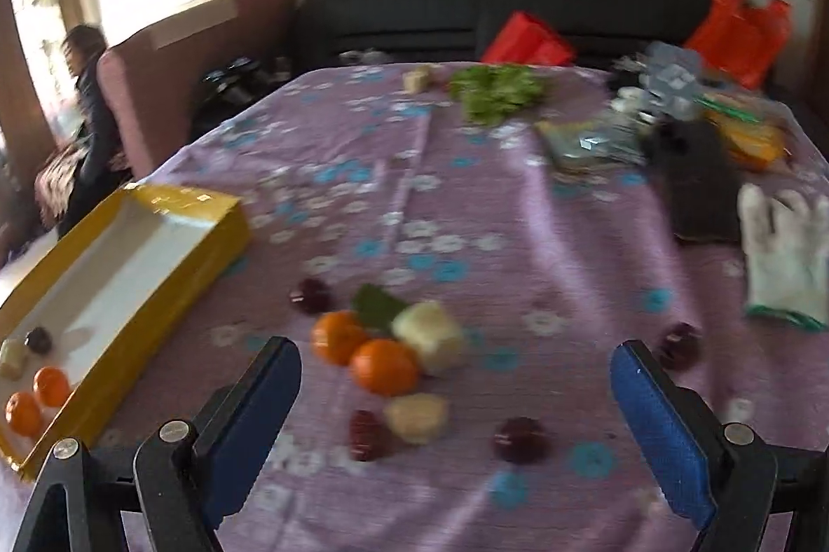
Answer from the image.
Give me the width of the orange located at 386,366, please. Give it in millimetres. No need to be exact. 41 mm.
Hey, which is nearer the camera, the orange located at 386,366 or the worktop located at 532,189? The orange.
